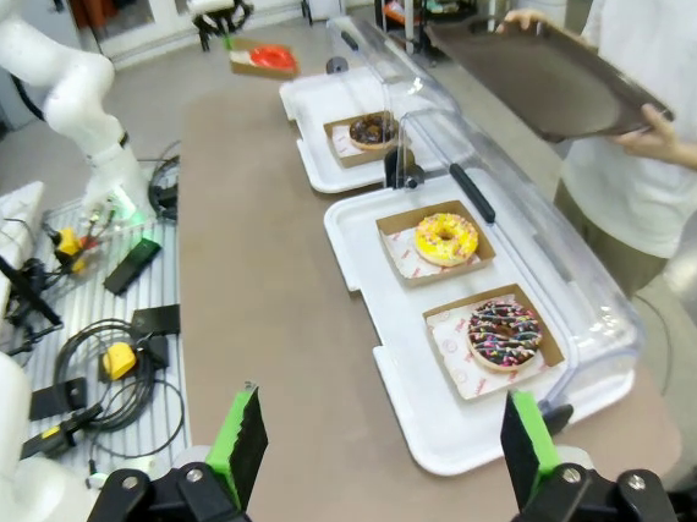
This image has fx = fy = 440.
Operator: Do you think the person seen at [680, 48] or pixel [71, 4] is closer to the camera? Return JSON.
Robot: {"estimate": "person seen at [680, 48]"}
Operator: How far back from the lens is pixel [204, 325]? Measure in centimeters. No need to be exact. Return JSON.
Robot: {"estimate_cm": 62}
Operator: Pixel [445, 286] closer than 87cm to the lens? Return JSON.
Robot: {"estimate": true}
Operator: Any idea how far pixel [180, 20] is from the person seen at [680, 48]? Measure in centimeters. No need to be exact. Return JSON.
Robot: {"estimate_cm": 422}
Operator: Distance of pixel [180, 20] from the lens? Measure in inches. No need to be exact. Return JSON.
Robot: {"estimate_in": 140}
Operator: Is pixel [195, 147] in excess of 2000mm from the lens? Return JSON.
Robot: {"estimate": false}
